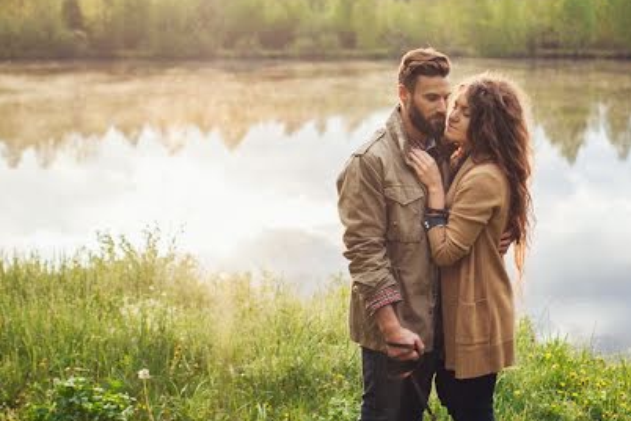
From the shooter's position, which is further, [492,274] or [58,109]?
[58,109]

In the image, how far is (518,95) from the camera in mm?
3837

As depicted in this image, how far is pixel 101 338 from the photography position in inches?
305

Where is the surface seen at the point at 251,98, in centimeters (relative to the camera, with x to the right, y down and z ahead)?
(-303, -562, 4135)

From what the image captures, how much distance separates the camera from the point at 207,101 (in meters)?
39.9

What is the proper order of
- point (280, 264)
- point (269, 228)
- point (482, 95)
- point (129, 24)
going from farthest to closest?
point (129, 24)
point (269, 228)
point (280, 264)
point (482, 95)

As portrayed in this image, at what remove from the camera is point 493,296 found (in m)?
3.88

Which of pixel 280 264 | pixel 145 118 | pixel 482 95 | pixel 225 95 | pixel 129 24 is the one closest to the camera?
pixel 482 95

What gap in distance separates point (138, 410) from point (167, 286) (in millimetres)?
4449

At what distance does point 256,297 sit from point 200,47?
69.7 m

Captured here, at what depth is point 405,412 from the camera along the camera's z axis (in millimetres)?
4229

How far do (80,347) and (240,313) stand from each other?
6.14ft

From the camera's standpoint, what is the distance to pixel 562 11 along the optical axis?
66.6m

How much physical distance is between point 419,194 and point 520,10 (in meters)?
69.6

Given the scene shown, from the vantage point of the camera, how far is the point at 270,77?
2119 inches

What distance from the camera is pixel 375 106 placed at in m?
36.0

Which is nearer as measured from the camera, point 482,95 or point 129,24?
point 482,95

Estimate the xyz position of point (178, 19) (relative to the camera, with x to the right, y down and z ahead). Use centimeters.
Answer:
(-1228, -1759, 7722)

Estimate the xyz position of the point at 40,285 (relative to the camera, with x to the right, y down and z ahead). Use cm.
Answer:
(-326, 90, 1048)

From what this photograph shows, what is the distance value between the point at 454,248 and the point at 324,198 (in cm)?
1577

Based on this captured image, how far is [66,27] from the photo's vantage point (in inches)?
2926

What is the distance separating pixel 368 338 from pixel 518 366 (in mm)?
3259

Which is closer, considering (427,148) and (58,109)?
(427,148)
